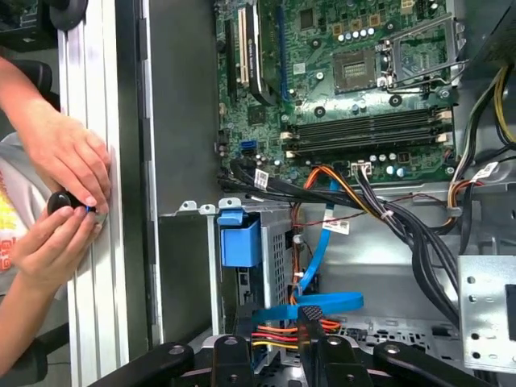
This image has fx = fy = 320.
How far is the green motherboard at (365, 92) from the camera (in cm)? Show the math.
Actual size ≈ 24.7 cm
Edge pixels: (219, 92), (454, 92)
Apparent size = 454 - 219 = 235 px
Distance = focal length × actual size / apparent size = 320 × 24.7 / 235 = 33.6 cm
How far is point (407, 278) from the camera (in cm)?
32.5
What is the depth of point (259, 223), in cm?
23.0
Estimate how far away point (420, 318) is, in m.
0.321
